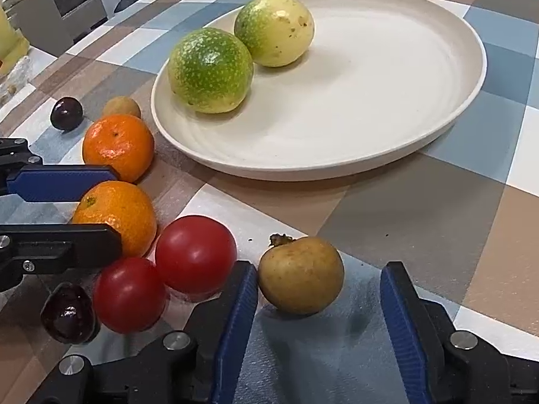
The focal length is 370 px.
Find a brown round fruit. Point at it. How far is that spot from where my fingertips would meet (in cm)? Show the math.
Where the fingertips would meet: pixel (320, 284), depth ≈ 12.9 cm
Brown round fruit: pixel (300, 273), depth ≈ 12.1 cm
Ahead = object depth − fingertip depth = 12.1 − 12.9 = -0.8 cm
Right of the fingertips ≈ -0.7 cm
Down from the fingertips ≈ -0.6 cm
Distance = √(ahead² + right² + down²) = √((-0.8)² + (-0.7)² + (-0.6)²) = 1.2 cm
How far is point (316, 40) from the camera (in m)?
0.266
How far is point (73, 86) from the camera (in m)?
0.318
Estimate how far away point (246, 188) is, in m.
0.187
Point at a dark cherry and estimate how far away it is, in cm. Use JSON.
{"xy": [67, 313], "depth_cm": 12.7}
